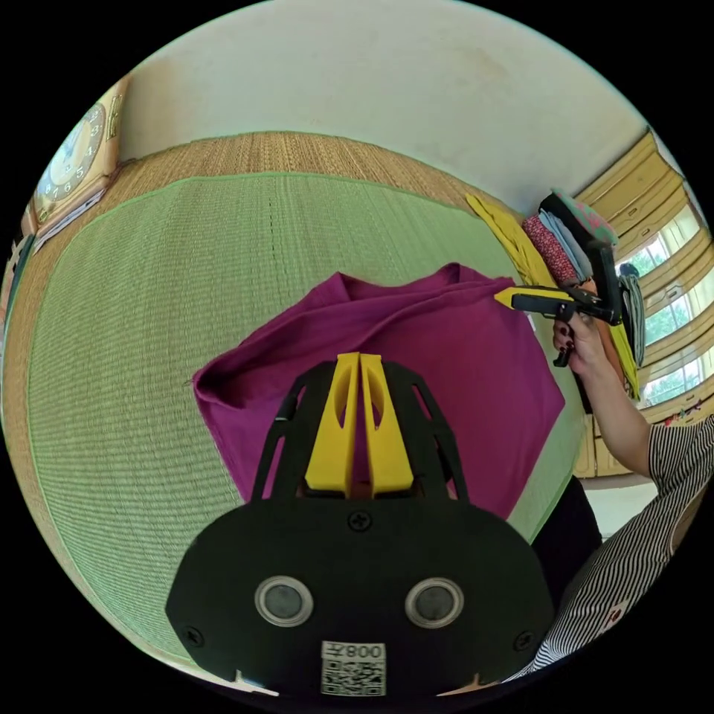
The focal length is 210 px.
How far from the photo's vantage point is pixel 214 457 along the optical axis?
0.152m

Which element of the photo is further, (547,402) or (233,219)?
(547,402)

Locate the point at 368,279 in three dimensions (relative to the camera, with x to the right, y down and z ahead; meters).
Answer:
(0.009, -0.110, 0.260)

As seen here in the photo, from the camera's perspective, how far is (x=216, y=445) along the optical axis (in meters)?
0.153

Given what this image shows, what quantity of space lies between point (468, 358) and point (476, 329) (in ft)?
0.193

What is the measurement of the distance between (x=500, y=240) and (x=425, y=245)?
14.73 inches

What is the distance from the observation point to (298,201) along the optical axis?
0.257 meters

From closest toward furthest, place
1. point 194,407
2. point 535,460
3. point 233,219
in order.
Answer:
point 194,407
point 233,219
point 535,460

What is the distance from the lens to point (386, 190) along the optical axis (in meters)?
0.350

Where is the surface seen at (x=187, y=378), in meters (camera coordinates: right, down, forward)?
(-0.165, 0.014, 0.159)

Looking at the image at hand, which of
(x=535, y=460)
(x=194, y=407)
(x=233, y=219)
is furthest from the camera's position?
(x=535, y=460)

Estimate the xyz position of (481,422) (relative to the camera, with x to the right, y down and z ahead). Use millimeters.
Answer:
(165, 80, 255)

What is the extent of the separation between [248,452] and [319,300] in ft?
0.524

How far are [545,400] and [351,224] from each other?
0.500m

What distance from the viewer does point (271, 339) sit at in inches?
7.06

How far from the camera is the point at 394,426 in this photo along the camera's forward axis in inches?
3.15

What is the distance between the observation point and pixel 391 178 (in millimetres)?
378

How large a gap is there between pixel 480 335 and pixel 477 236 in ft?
1.091

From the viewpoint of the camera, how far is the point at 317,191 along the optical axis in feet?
0.913

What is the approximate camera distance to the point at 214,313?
0.595 ft

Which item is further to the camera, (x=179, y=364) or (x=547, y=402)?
(x=547, y=402)

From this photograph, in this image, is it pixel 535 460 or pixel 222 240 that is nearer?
pixel 222 240

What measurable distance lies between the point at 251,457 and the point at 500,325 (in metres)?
0.416
